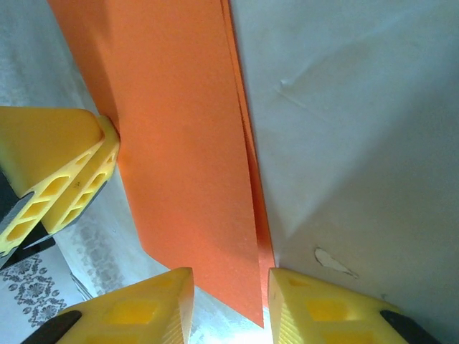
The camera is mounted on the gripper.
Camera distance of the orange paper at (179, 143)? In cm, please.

10.1

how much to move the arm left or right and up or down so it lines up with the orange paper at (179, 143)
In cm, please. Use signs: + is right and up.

-1.8, 3.9

